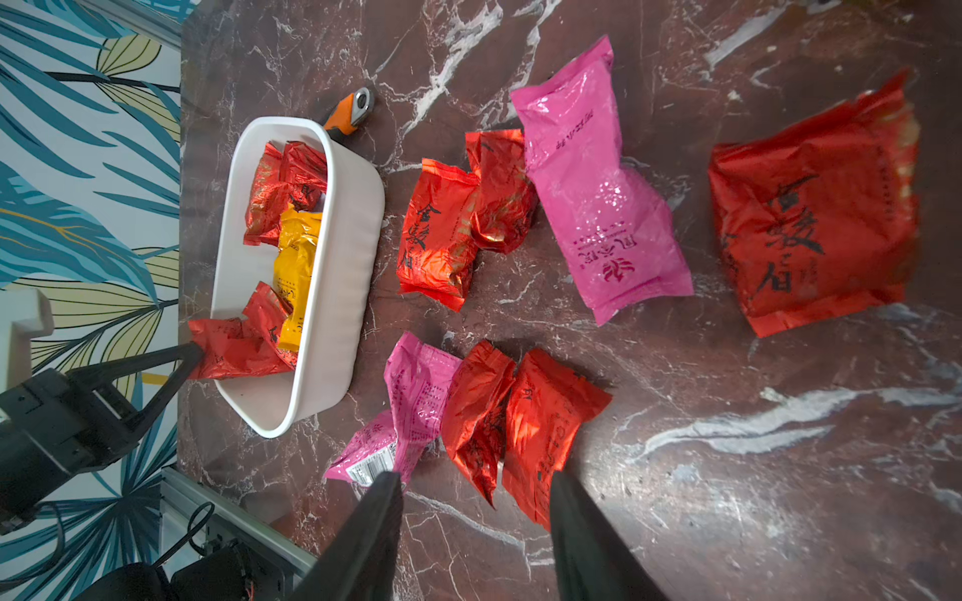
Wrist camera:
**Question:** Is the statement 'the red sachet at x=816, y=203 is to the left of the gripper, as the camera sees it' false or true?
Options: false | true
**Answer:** false

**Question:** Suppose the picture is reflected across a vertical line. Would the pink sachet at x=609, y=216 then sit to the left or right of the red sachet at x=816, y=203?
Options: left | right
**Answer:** right

